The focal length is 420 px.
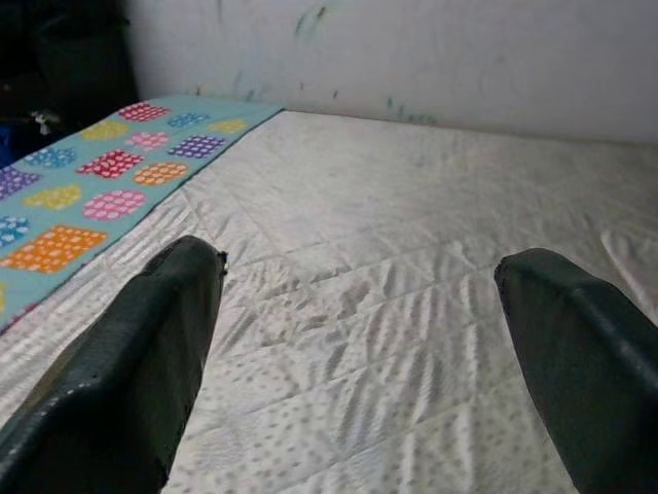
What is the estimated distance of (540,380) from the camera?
8.7cm

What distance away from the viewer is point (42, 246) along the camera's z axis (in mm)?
816

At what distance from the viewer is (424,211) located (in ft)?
3.016

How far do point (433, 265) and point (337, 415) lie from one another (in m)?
0.351

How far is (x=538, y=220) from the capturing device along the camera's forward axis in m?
0.892

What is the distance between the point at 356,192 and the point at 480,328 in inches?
18.06

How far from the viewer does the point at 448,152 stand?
118.0 centimetres

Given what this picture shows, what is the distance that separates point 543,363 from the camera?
85mm

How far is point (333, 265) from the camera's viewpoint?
30.05 inches

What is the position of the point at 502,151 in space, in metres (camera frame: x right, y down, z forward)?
(0.486, -0.260, 1.188)

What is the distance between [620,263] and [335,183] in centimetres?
60.7

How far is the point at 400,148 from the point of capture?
120.0 cm

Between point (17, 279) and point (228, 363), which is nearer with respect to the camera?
point (228, 363)

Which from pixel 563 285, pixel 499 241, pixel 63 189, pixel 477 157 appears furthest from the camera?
pixel 477 157

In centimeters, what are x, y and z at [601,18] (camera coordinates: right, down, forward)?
(71.1, -59.2, 110.6)

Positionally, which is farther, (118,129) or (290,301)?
(118,129)

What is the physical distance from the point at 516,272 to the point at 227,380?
52.8 centimetres

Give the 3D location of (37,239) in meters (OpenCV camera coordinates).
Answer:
(-0.584, -0.009, 0.836)

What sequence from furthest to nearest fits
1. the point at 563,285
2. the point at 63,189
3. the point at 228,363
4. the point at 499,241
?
the point at 63,189, the point at 499,241, the point at 228,363, the point at 563,285

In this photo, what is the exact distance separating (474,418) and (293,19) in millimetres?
1288

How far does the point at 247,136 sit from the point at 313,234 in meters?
0.577

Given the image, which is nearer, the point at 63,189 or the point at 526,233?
the point at 526,233

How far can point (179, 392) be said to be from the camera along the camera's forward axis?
76 mm
